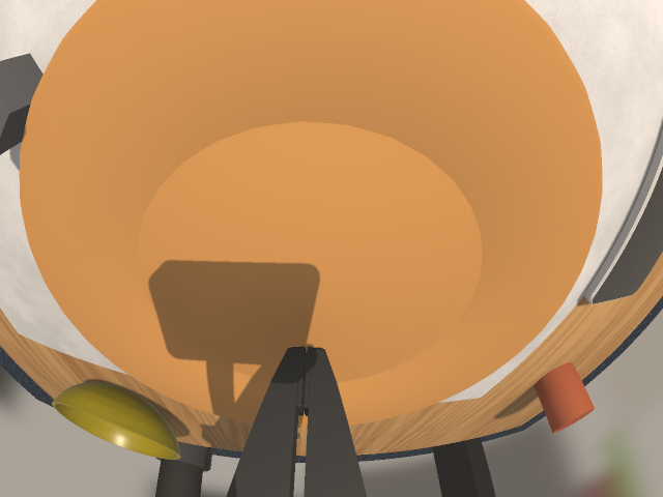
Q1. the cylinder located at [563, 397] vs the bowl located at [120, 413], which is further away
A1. That's the cylinder.

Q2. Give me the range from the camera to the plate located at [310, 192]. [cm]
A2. Its depth is about 8.8 centimeters.

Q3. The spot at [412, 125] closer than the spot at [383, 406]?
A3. Yep

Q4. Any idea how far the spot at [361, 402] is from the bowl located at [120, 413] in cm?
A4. Looks like 17.2 centimeters.

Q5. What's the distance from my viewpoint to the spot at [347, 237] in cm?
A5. It's about 9.9 centimeters away.

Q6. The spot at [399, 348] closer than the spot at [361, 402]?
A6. Yep

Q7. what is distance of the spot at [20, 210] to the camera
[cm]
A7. 8.3 centimeters.

